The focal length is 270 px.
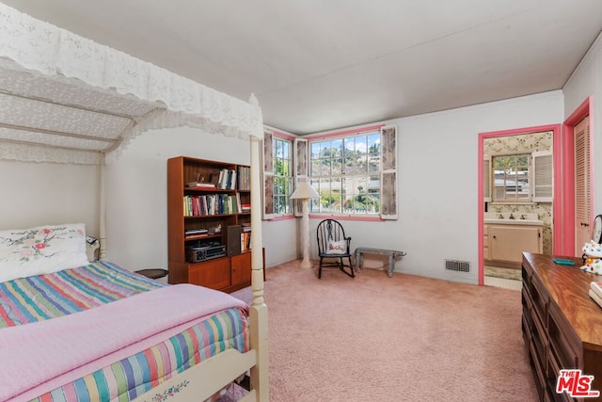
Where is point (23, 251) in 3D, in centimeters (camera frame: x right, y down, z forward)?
(-204, 37, 201)

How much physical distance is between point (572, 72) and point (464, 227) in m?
1.99

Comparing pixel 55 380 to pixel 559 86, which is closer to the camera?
pixel 55 380

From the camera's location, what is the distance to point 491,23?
76.5 inches

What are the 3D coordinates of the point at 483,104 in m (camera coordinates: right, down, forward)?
(2.41, -1.26, 3.58)

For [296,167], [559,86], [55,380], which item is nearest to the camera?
[55,380]

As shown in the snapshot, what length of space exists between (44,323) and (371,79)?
121 inches

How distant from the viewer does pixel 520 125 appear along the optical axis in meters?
3.37

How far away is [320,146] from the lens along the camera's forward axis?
5.11 metres

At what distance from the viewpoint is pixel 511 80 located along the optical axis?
289cm

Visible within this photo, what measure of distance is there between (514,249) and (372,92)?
349 cm

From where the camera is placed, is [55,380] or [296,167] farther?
[296,167]

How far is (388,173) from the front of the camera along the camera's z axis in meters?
4.30

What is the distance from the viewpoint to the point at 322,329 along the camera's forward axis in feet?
7.91

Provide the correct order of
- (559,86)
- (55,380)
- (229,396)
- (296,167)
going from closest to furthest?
1. (55,380)
2. (229,396)
3. (559,86)
4. (296,167)

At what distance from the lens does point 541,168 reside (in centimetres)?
448

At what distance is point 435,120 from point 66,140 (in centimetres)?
433

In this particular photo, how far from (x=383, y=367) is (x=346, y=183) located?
333 centimetres

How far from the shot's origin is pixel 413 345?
7.04ft

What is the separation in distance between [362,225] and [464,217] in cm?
149

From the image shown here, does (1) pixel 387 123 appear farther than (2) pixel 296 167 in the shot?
No

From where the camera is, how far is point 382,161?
14.2 ft

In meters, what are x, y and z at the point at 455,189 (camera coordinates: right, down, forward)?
(2.16, -0.16, 3.80)
